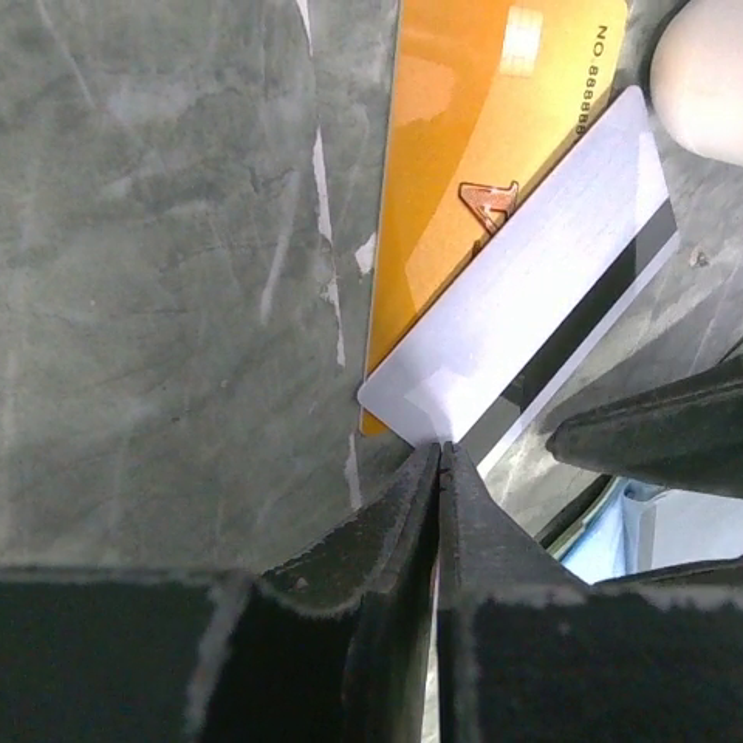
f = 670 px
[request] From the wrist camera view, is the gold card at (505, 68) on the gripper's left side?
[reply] no
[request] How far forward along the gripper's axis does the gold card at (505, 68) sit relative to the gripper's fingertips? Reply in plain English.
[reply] The along-axis distance from the fingertips to the gold card at (505, 68) works out to 3.6 cm.
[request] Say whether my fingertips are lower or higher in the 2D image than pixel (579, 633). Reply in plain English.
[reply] The fingertips are higher in the 2D image.
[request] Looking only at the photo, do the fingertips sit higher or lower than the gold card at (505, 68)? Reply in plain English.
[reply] The fingertips are lower in the photo.
